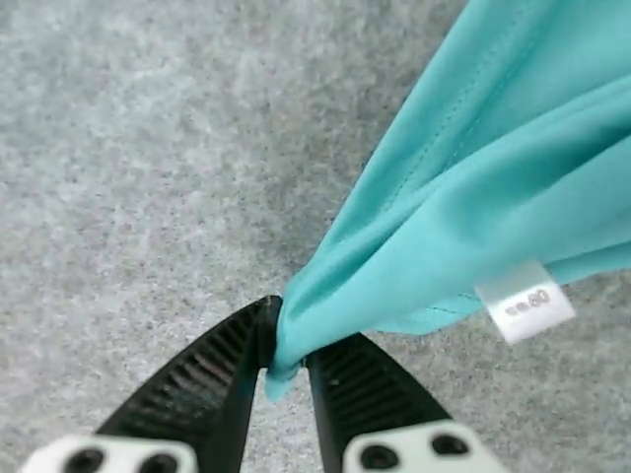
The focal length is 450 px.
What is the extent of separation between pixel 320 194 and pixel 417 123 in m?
0.031

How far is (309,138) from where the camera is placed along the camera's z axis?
0.384 feet

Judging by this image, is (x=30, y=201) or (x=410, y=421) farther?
(x=30, y=201)

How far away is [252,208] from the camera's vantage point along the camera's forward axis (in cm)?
12.5

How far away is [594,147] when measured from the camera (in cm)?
10.1

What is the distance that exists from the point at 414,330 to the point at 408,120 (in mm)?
61

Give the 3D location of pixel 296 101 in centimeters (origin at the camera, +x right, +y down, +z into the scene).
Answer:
(-0.2, -3.3, 11.4)

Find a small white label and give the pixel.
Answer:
(525, 301)

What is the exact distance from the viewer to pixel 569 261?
0.114 meters

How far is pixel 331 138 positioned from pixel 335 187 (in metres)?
0.013

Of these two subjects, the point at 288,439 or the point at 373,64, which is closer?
the point at 373,64

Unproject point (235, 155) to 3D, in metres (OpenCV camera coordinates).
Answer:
(-0.019, -0.021, 0.120)

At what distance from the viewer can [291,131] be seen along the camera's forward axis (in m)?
0.117

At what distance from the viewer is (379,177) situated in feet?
0.368

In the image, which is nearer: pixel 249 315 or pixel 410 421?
pixel 410 421

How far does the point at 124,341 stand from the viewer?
14.5 cm

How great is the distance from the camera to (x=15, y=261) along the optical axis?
0.136 metres

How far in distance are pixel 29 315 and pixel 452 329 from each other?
0.132 metres

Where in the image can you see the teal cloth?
(434, 198)
